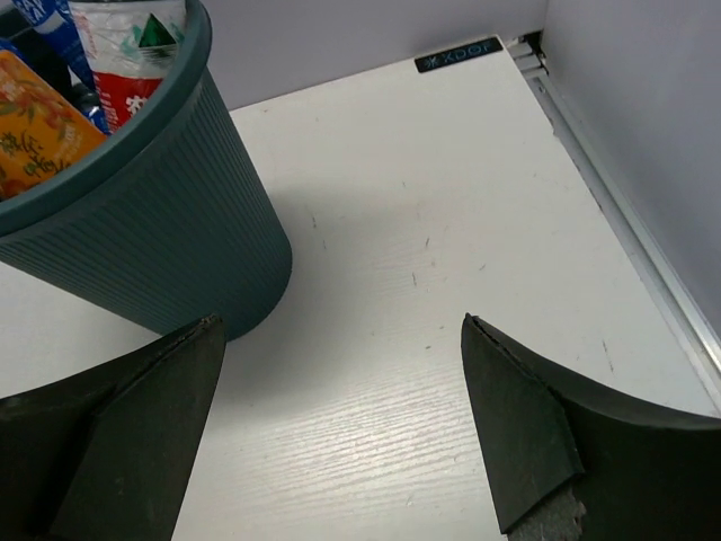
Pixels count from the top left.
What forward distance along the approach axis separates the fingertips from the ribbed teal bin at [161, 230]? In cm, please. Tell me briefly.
Around 11.0 cm forward.
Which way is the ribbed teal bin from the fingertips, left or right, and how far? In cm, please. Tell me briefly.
Best guess: 11.7 cm left.
